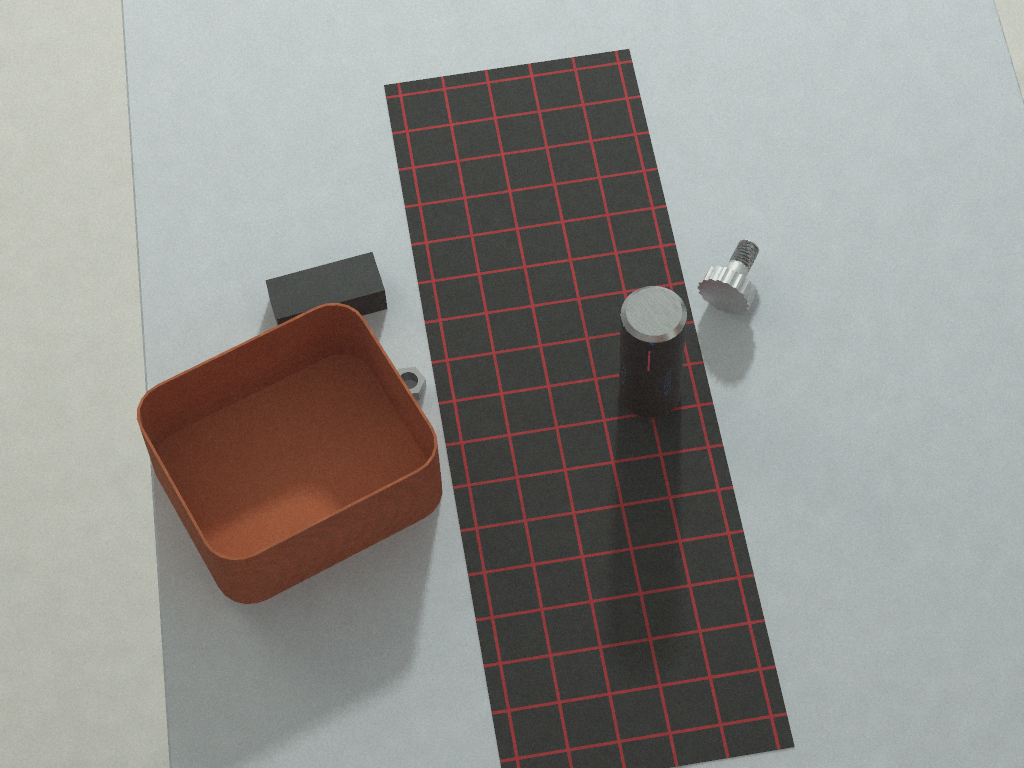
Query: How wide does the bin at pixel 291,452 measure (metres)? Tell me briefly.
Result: About 0.21 metres across.
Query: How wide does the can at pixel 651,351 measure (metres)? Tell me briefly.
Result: About 0.05 metres across.
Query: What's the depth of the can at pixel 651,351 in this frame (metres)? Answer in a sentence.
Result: It's 1.90 metres away.
